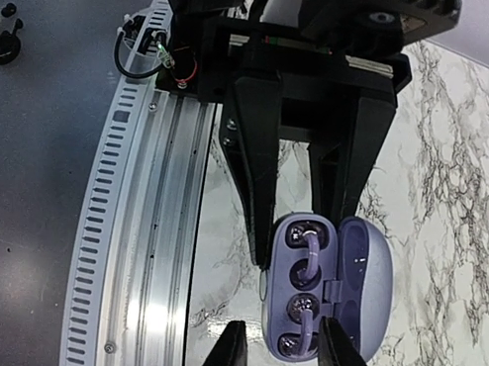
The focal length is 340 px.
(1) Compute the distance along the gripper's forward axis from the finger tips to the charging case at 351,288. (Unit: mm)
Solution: 28 mm.
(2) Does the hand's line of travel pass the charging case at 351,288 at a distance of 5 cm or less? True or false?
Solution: True.
